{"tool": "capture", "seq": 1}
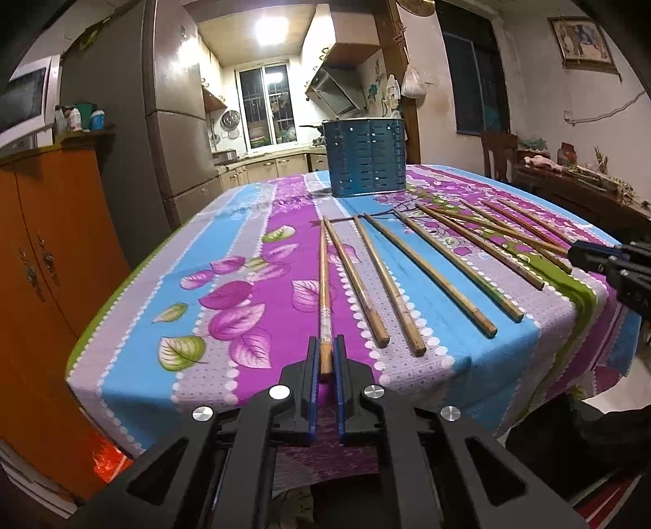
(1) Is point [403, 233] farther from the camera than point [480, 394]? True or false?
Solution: true
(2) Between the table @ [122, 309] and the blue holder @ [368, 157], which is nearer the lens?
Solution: the table
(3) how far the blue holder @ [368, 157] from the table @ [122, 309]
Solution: roughly 42.8 centimetres
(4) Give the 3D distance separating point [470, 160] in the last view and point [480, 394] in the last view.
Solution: roughly 205.6 centimetres
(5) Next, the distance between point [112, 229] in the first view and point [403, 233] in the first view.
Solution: roughly 97.0 centimetres
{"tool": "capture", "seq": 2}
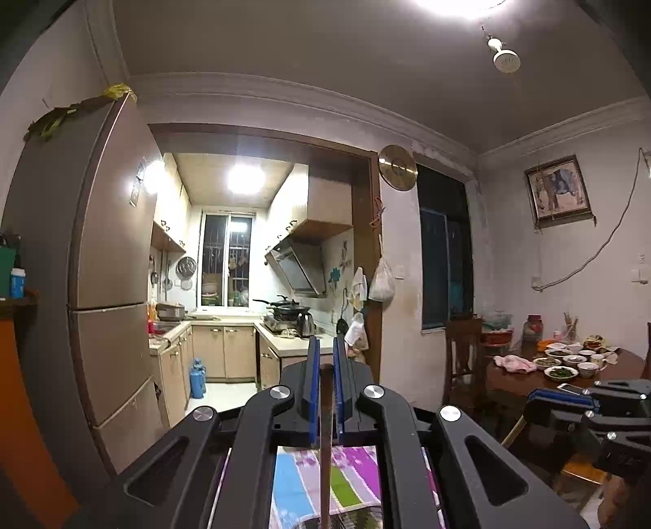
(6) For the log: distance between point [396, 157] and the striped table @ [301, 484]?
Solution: roughly 189.2 centimetres
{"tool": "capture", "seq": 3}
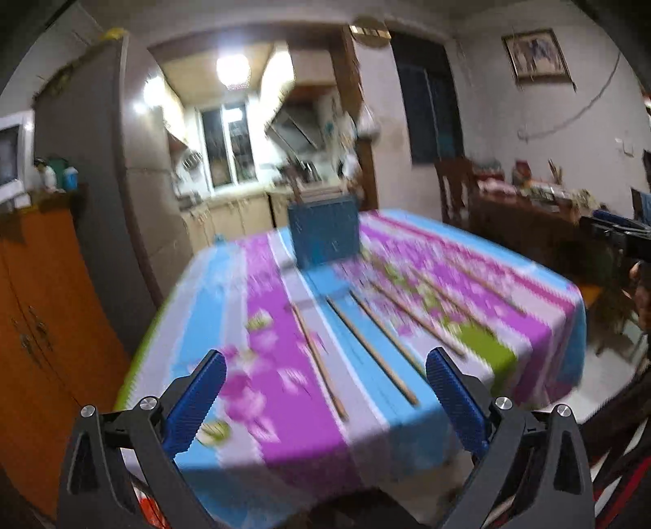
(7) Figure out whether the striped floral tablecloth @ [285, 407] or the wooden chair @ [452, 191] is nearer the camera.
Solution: the striped floral tablecloth
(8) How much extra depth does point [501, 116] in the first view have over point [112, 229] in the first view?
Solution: roughly 85.5 centimetres
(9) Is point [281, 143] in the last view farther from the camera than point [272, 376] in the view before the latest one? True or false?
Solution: true
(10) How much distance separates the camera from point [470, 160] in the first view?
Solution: roughly 157.5 centimetres
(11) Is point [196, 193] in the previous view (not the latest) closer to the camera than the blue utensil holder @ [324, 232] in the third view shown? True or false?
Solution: false
